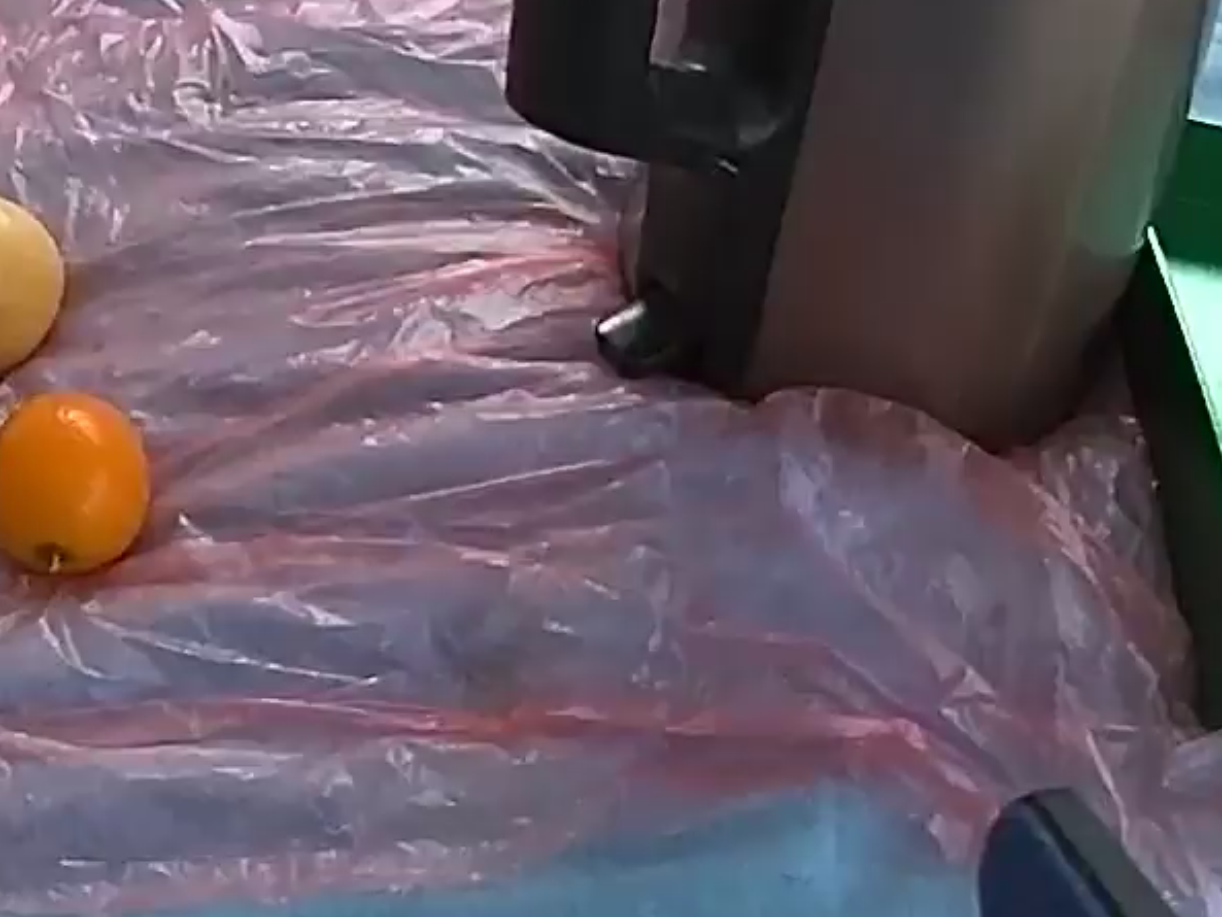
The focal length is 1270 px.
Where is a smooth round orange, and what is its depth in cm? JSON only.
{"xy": [66, 477], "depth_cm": 26.9}
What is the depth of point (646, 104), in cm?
23.6
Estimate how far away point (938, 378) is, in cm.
29.2
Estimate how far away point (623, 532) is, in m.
0.270
